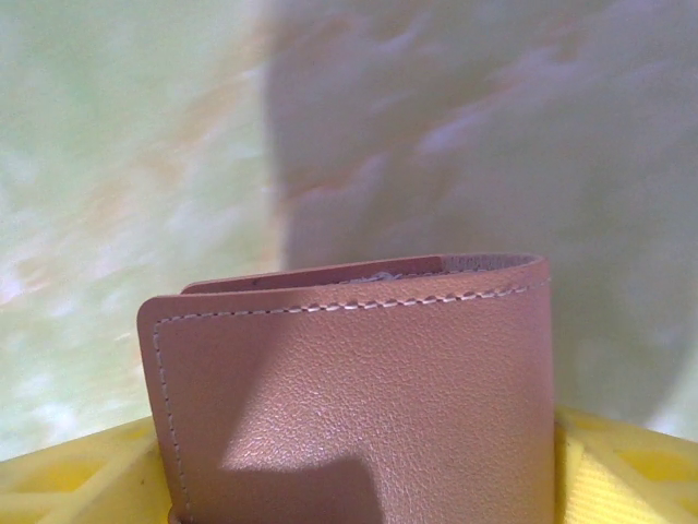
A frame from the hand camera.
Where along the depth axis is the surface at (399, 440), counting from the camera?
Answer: about 2.4 in
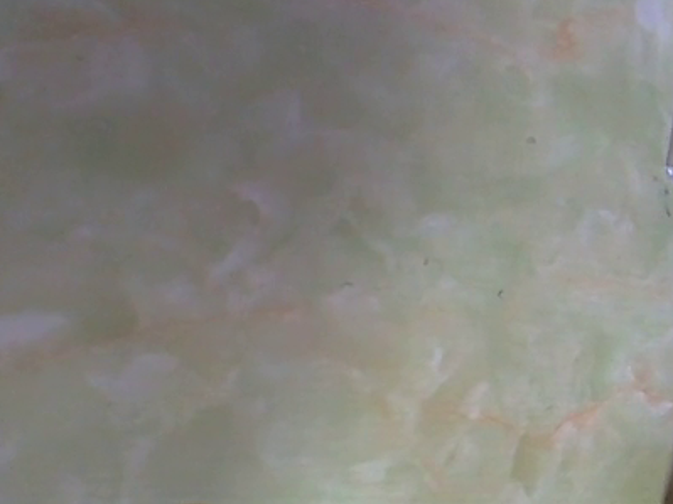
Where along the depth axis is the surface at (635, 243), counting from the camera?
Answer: about 8.7 in
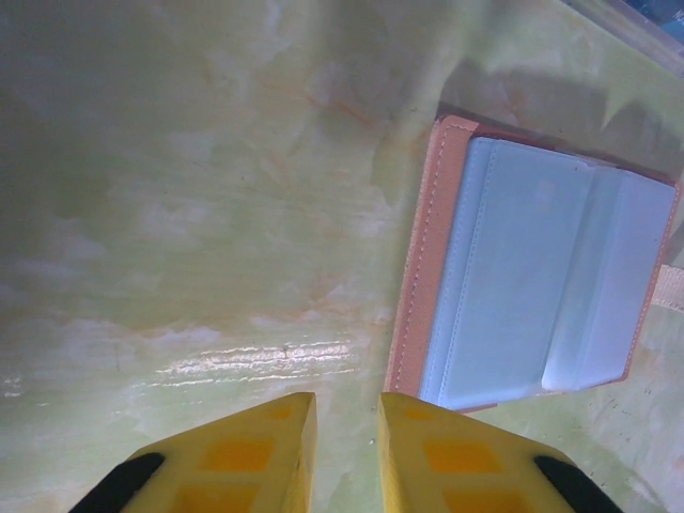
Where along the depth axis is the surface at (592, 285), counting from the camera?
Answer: about 6.8 in
